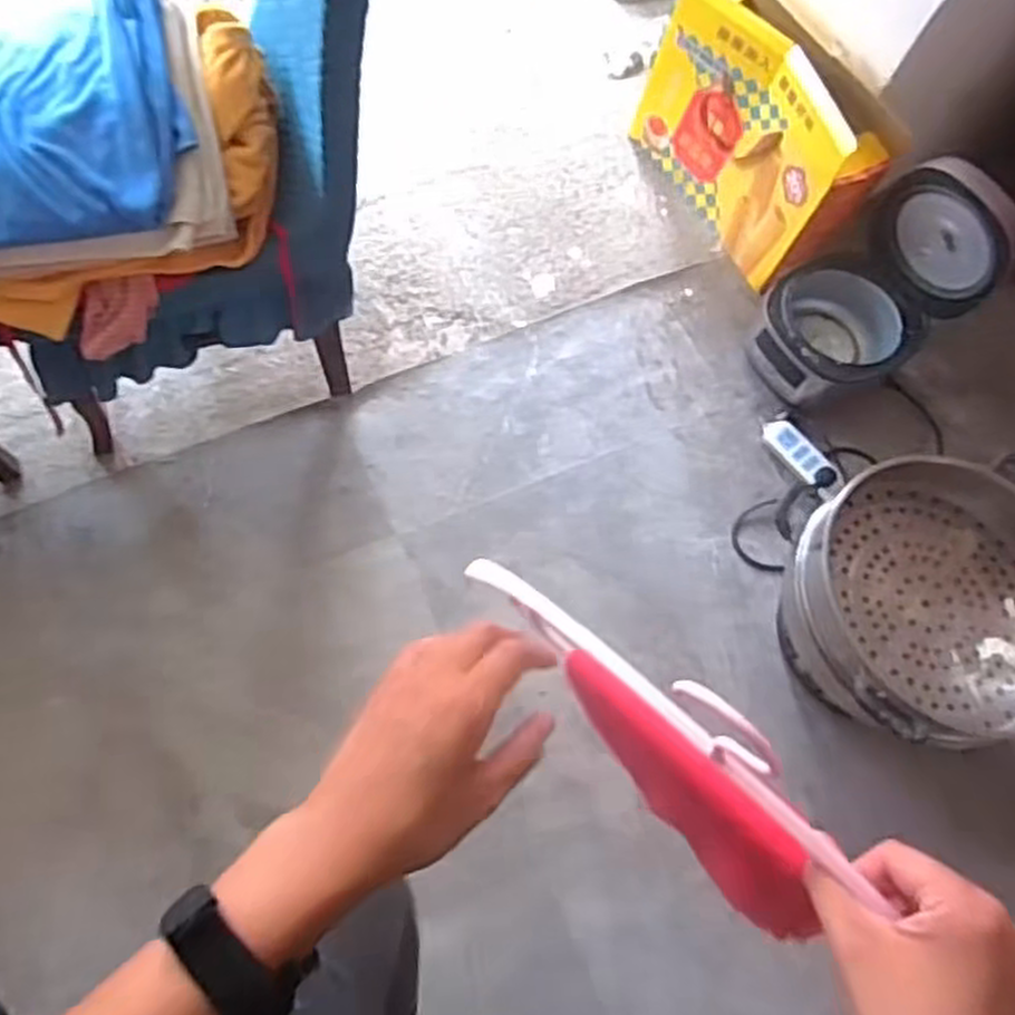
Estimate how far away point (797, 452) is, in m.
1.554
